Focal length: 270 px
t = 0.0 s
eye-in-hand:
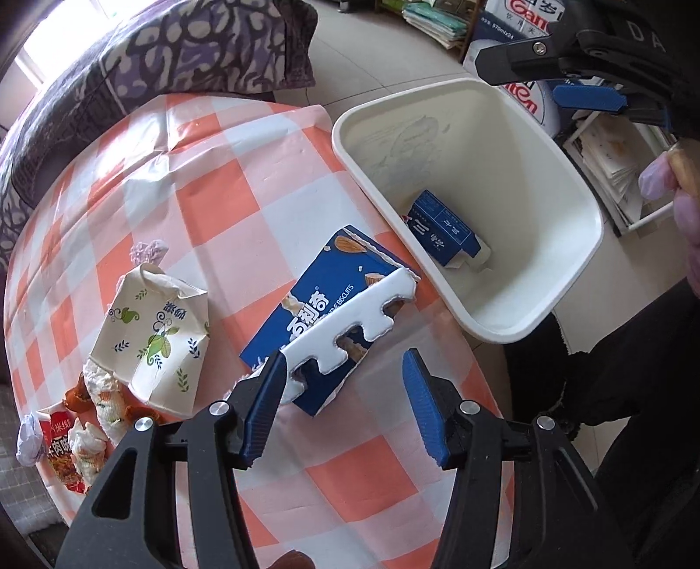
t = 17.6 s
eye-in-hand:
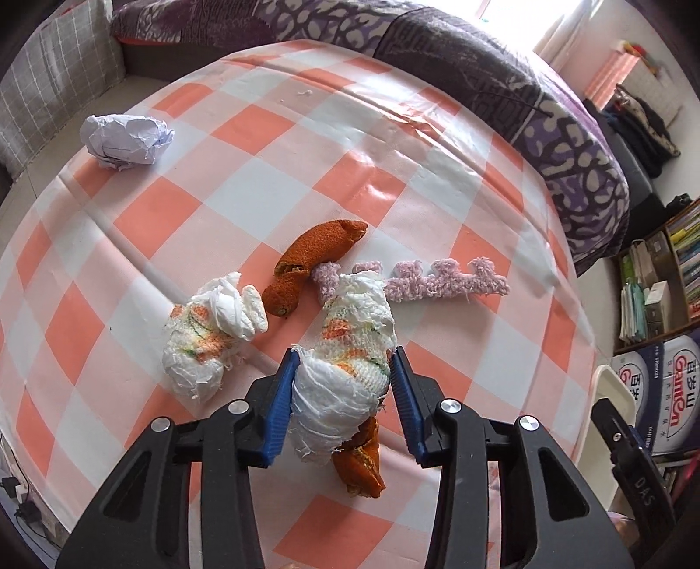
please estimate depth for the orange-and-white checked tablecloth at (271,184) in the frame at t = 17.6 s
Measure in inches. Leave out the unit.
7.1

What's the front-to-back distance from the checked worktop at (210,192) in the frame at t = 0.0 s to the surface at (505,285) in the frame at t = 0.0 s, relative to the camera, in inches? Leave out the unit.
5.2

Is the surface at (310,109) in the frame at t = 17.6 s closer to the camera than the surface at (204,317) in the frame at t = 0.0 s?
no

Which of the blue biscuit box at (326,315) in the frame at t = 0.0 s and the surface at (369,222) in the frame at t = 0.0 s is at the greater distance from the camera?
surface at (369,222) in the frame at t = 0.0 s

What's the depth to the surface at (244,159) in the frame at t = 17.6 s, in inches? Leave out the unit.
7.2

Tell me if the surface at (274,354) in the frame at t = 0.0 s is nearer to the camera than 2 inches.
no

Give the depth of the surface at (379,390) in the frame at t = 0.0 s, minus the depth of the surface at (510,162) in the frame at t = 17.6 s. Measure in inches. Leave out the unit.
-4.5

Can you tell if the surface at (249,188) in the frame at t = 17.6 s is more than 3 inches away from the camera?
yes

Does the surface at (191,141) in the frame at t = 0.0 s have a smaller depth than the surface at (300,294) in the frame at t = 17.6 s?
no

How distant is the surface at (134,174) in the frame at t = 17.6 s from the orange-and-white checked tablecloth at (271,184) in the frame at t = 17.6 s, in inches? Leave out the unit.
5.0

